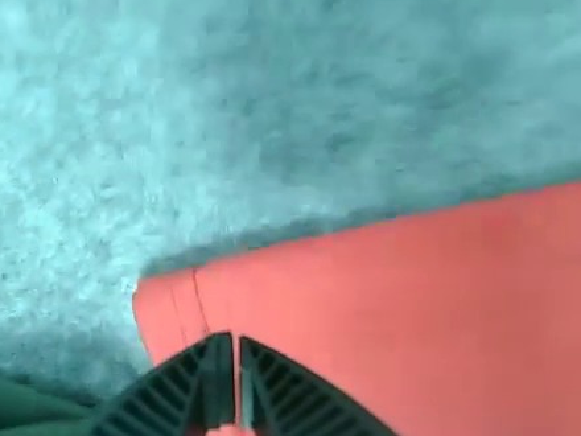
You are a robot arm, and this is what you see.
The vector from the surface at <65, 168> to the surface at <318, 209> has a length of 7.1 centimeters.
The depth at the surface at <202, 258> is 17.0 centimeters.
The distance between the lens and the surface at <519, 97> is 16.1 centimeters.
The surface at <318, 209> sits 16.8 centimeters from the camera.
